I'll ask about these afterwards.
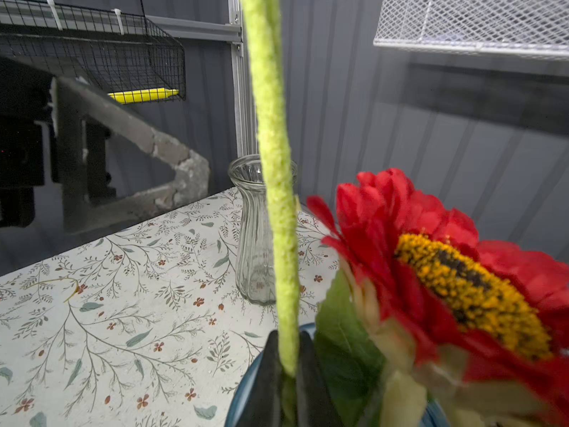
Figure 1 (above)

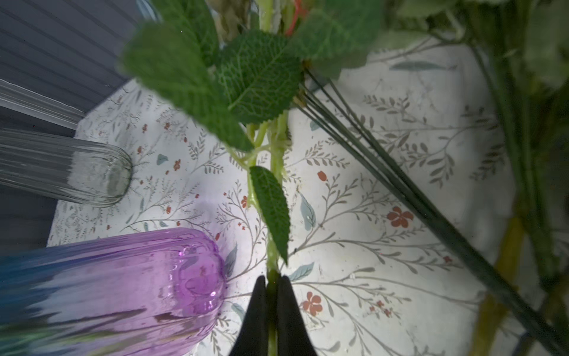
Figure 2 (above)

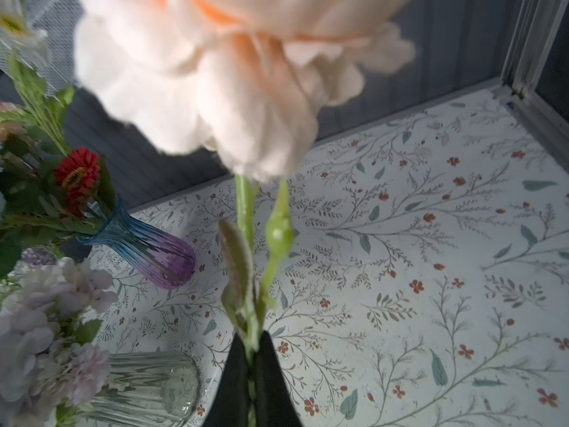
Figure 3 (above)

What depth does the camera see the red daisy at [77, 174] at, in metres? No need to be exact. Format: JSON {"value_m": 0.32}
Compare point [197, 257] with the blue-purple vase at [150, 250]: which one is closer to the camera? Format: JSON {"value": "blue-purple vase at [150, 250]"}
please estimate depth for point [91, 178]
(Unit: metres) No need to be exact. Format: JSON {"value_m": 0.31}
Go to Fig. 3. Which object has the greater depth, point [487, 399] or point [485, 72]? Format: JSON {"value": "point [485, 72]"}
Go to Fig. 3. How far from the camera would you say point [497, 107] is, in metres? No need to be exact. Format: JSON {"value_m": 0.46}
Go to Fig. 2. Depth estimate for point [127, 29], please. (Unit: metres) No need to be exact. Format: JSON {"value_m": 0.40}
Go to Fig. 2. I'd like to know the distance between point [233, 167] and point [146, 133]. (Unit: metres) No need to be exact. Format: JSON {"value_m": 0.23}
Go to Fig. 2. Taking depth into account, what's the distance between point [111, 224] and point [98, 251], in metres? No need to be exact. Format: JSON {"value_m": 0.28}
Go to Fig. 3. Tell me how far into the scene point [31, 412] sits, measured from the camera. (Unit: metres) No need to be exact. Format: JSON {"value_m": 0.18}
